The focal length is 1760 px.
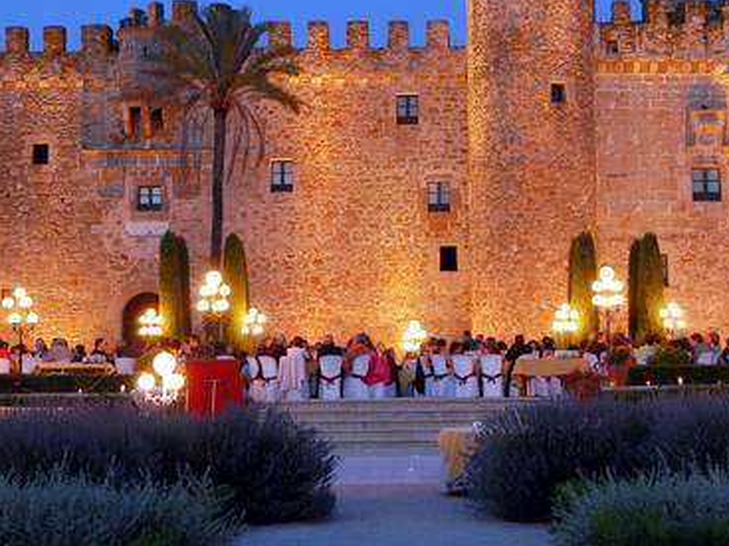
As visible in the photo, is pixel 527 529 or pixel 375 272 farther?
pixel 375 272

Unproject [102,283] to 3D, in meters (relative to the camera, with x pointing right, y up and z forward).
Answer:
(-5.25, -0.22, 35.34)

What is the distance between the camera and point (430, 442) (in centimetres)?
2126

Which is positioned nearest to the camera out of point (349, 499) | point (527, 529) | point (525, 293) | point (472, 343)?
point (527, 529)

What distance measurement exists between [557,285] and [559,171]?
2.12m

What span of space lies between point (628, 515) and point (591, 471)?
3.29 meters

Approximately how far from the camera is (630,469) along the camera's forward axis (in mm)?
12505

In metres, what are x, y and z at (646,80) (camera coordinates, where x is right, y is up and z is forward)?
(5.53, 3.78, 34.22)

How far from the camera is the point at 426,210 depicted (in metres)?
34.4

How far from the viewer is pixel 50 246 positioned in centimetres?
3563

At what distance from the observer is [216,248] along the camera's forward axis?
107ft

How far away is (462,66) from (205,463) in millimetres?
22517

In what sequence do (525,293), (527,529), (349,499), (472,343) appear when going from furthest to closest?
(525,293) > (472,343) > (349,499) > (527,529)

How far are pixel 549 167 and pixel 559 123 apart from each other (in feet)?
2.79

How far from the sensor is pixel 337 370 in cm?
2506

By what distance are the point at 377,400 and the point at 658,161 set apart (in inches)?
507

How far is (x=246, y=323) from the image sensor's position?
32.5m

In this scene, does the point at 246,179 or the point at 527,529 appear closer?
the point at 527,529

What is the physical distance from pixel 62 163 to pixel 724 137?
1326 centimetres

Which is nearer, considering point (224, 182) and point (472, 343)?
point (472, 343)

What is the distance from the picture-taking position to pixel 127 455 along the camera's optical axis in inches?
470

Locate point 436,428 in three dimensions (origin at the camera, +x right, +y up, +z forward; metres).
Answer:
(0.90, -1.92, 21.77)

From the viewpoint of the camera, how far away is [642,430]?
43.0 feet
